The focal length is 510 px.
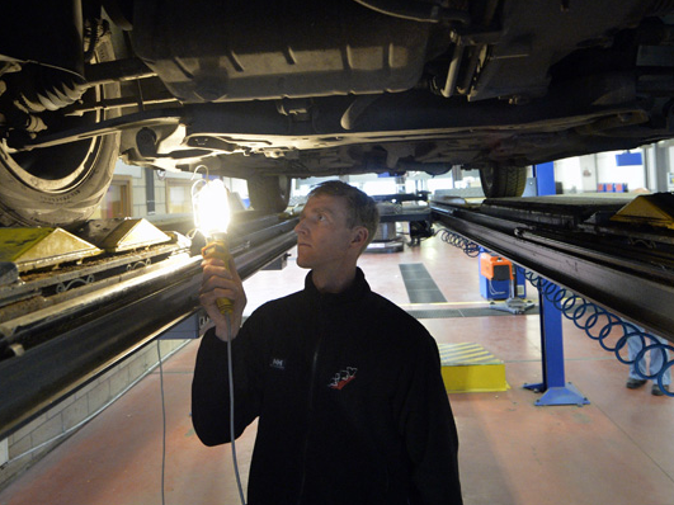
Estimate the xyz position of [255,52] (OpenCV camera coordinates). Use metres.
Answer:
(-0.19, -0.46, 1.16)

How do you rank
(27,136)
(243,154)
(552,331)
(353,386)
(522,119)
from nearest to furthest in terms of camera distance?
(353,386), (27,136), (522,119), (243,154), (552,331)

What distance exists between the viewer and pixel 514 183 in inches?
193

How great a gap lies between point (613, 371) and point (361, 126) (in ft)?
14.0

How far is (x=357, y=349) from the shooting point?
4.43ft

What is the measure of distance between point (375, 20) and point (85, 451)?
12.9 feet

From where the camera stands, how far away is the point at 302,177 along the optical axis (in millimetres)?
4399

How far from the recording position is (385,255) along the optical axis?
1198 centimetres

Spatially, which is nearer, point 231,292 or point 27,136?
point 231,292

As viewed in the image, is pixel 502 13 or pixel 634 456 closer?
pixel 502 13

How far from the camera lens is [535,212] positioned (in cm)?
287

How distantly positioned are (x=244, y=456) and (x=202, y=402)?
8.51ft

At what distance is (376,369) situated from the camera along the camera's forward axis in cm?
134

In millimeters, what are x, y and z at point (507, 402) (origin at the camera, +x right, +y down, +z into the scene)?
(1388, 1231, 4339)

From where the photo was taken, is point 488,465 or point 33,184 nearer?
point 33,184

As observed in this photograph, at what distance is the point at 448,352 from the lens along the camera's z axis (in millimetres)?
4974

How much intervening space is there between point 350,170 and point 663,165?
10.9m

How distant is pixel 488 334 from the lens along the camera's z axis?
601 centimetres

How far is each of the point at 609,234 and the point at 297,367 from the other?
1283mm

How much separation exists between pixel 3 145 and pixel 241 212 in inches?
119

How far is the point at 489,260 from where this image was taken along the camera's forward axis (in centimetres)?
652

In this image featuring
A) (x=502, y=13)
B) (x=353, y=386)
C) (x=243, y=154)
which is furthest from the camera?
(x=243, y=154)

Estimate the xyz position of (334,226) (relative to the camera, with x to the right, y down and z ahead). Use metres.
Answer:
(-0.01, -0.07, 1.42)
